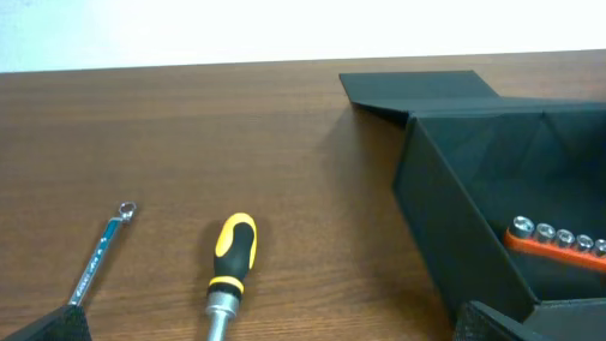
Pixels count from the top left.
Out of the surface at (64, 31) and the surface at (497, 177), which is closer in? the surface at (497, 177)
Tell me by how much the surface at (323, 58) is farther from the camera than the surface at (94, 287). 33.4 centimetres
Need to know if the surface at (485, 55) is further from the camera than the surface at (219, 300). yes
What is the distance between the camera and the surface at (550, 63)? 63.9 centimetres
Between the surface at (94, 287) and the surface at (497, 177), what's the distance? 35.2 centimetres
